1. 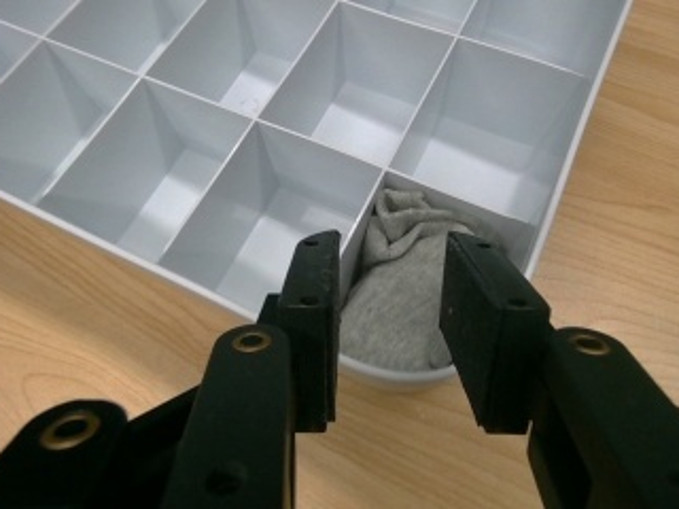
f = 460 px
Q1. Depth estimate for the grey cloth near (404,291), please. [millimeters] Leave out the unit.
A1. 177

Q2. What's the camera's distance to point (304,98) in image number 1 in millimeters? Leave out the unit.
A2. 233

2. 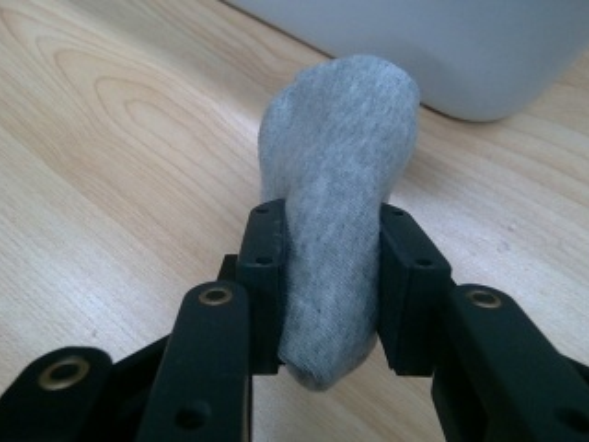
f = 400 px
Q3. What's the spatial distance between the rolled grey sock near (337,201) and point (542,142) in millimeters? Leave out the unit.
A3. 139

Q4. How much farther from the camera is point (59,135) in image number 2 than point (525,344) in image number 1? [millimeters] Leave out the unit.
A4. 117

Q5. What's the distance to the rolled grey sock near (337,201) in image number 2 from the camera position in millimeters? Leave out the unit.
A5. 85

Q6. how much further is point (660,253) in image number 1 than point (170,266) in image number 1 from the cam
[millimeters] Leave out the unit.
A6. 36

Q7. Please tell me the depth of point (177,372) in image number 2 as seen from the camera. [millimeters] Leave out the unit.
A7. 53

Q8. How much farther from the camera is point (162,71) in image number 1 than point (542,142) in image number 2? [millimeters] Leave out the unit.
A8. 48

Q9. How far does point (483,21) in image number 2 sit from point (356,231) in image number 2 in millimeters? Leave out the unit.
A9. 88

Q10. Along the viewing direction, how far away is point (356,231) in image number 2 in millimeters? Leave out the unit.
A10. 84

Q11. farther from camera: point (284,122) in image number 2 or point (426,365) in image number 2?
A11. point (284,122) in image number 2

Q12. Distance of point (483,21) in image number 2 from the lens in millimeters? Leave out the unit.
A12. 123

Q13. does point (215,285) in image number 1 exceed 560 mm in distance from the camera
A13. No.

